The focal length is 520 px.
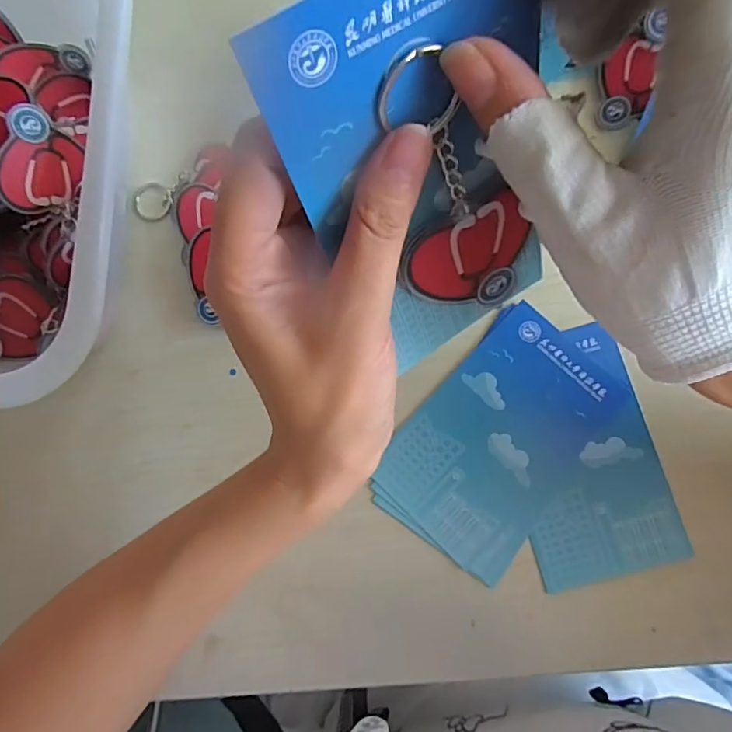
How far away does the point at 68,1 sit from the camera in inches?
11.36

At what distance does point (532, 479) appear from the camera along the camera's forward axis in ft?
0.94

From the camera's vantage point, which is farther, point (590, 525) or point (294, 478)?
point (590, 525)

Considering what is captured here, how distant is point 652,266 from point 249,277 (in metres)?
0.11

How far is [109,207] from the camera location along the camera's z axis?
25.3cm

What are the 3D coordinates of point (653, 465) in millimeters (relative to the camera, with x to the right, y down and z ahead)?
(157, 54, 284)

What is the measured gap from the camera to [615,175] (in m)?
0.13

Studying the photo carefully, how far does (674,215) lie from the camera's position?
0.13m

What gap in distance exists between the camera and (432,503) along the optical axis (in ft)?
0.96

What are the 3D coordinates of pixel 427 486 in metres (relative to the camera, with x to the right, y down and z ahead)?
(0.034, 0.068, 0.293)

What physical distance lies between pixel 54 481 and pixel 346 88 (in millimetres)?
317

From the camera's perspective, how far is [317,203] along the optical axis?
0.15 meters

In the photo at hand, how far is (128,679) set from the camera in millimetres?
227

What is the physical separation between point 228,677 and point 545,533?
19.5 centimetres

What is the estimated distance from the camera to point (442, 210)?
6.67 inches

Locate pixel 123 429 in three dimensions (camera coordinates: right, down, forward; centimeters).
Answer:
(-15.0, 3.9, 32.2)

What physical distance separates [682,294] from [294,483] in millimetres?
133

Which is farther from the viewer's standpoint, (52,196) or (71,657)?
(52,196)

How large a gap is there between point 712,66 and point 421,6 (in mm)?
65

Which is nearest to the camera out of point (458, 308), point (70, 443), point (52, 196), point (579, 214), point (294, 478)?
point (579, 214)

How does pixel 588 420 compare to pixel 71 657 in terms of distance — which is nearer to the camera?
pixel 71 657

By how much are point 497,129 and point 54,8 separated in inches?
12.08

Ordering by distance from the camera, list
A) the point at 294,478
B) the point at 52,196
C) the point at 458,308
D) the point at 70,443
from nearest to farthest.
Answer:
the point at 294,478
the point at 458,308
the point at 52,196
the point at 70,443
